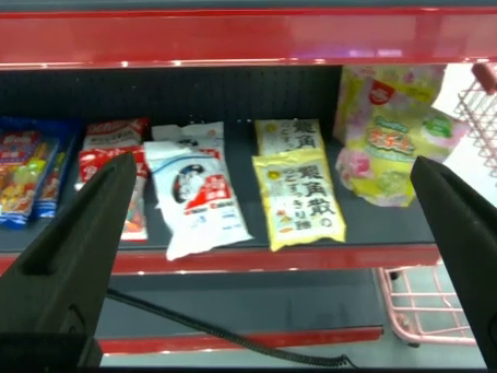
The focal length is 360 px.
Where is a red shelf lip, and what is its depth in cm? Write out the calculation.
Location: (418, 34)
Opposite edges: (249, 9), (250, 64)
Size in the image = √((250 - 249)² + (64 - 9)²) = 55 px
Real size ≈ 3.9 cm
Depth = focal length · real size / size in the image = 360 · 3.9 / 55 = 25.5 cm
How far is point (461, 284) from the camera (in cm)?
9.7
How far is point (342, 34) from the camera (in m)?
0.26
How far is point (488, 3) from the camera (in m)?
0.25
